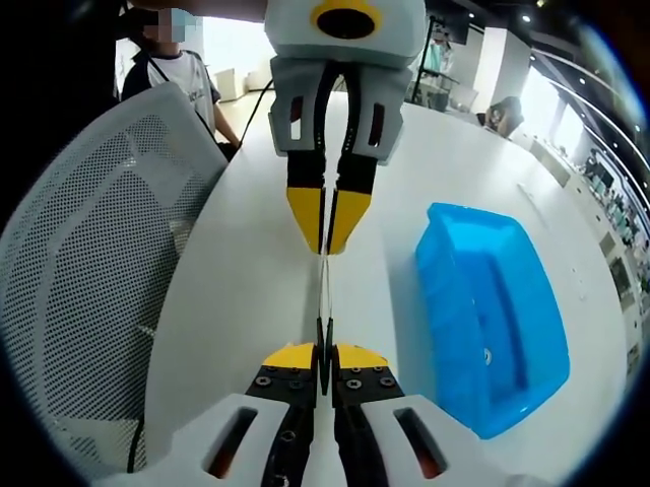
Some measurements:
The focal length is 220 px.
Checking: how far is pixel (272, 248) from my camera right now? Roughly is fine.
0.18 metres
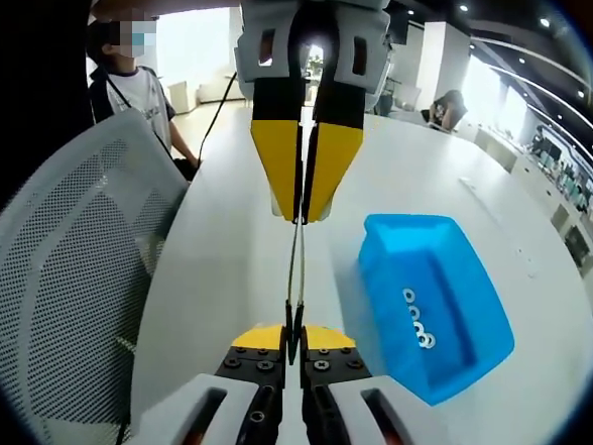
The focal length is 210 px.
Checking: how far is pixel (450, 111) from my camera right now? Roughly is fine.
1.42 metres
